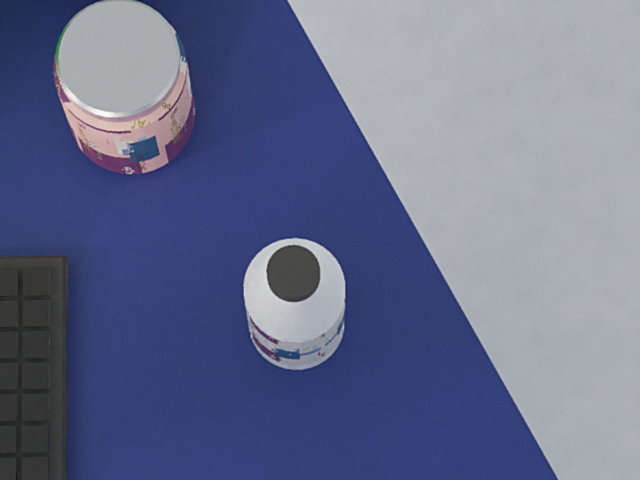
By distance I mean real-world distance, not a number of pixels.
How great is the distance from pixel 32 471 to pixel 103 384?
7.0 centimetres

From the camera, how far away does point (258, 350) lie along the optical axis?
1.55m

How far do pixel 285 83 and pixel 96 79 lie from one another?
0.538ft

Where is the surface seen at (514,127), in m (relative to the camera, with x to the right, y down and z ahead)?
(0.171, -0.099, 2.263)

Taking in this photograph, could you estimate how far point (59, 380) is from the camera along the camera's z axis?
5.027 ft

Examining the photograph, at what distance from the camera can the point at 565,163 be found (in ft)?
7.40

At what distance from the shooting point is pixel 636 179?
7.388 ft

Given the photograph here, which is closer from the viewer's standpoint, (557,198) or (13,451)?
(13,451)

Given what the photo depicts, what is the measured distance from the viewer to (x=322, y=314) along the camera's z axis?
1.45 meters

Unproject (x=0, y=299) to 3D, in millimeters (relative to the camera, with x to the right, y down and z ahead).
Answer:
(-192, 36, 1544)

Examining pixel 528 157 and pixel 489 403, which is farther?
pixel 528 157

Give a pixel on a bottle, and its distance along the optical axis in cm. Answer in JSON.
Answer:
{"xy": [295, 303], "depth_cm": 143.2}

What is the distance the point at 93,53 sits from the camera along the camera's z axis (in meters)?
1.47

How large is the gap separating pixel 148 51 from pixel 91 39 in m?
0.03

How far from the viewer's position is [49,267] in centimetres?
154.9

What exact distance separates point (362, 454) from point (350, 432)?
0.01 m

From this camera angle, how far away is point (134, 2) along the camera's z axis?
4.844ft

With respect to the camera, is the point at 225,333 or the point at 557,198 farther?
the point at 557,198
